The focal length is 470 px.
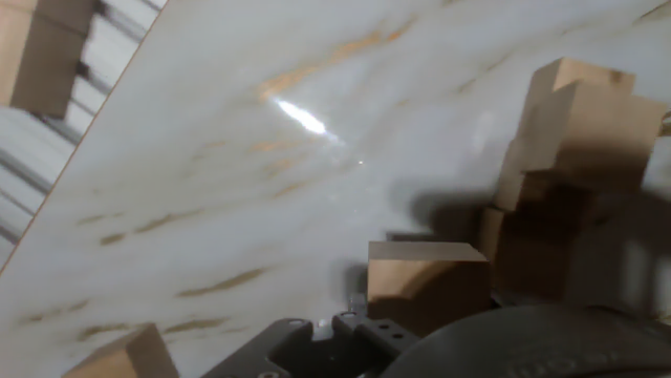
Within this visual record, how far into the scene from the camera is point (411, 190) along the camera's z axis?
0.354 m

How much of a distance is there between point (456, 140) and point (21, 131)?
1.085 feet

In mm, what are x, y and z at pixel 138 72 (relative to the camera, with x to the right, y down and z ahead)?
(-152, -88, 355)

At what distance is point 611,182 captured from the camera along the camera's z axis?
9.88 inches

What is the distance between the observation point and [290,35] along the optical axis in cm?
34.8

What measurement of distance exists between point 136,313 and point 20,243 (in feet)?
0.348

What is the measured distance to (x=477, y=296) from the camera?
0.563 ft

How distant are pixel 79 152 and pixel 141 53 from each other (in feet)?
0.293

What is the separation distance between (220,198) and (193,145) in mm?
45

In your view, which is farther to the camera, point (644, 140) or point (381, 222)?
point (381, 222)

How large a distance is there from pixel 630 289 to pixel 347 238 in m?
0.214

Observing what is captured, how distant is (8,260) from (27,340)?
0.065m

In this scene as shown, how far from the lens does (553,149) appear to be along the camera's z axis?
0.843 feet

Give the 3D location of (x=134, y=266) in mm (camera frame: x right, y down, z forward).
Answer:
(-160, 58, 367)

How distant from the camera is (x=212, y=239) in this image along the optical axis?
363mm

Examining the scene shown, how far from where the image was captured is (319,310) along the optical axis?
36.5 cm

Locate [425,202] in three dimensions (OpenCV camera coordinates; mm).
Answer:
(62, 8, 355)

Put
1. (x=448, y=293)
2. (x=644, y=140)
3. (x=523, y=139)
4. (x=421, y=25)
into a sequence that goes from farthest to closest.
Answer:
1. (x=421, y=25)
2. (x=523, y=139)
3. (x=644, y=140)
4. (x=448, y=293)

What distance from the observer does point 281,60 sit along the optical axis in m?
0.350

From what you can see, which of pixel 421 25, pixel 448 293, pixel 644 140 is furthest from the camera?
pixel 421 25

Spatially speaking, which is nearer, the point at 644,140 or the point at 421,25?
the point at 644,140

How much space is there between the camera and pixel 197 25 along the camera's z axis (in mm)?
350

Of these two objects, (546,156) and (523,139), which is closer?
(546,156)
